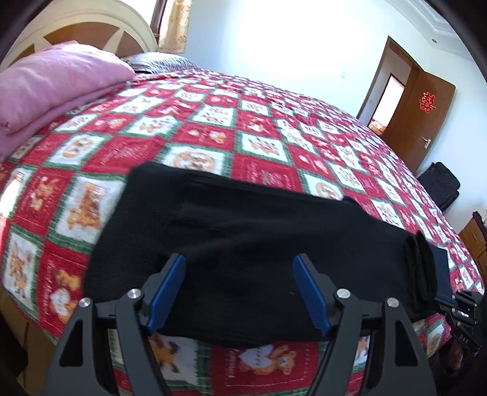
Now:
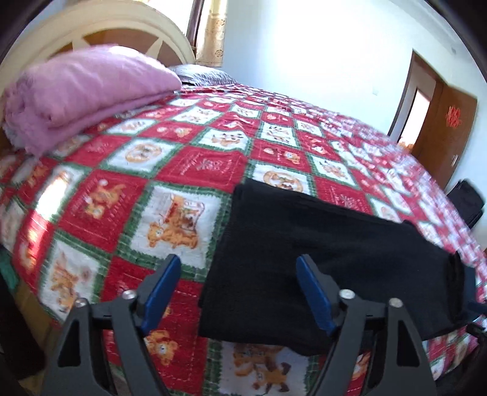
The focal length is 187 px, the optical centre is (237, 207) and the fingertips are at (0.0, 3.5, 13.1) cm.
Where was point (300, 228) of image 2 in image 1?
[191, 205]
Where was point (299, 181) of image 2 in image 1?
[213, 160]
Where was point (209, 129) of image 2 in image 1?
[142, 117]
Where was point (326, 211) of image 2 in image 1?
[229, 187]
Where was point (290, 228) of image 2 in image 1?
[177, 206]
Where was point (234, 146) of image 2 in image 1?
[157, 131]
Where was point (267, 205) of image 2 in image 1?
[152, 184]
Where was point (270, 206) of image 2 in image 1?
[155, 186]
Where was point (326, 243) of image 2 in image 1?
[216, 220]
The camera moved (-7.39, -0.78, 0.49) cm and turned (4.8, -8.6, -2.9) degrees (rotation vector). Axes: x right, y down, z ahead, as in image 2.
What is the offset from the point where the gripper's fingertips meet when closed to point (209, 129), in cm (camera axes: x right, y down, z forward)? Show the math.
In image 1: (142, 117)
Lens distortion: too large to triangulate
Depth by eye ~ 31.8 cm
Right of the camera ~ -5.1 cm
Down from the camera ~ -14.3 cm
From the fingertips = (right, down, depth) - fingertips = (-5.1, -14.3, 31.8) - (0.0, 3.5, 13.1) = (-5.1, -17.8, 18.7) cm
Is that point where the fingertips would close? no
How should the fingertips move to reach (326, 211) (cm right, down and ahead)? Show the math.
In image 1: (229, 187)
Lens distortion: too large to triangulate
Depth by eye ~ 16.6 cm
Right of the camera ~ 8.6 cm
Down from the camera ~ 0.3 cm
From the fingertips = (right, down, depth) - fingertips = (8.6, 0.3, 16.6) - (0.0, 3.5, 13.1) = (8.6, -3.2, 3.5) cm
Is that point where the fingertips would close? no
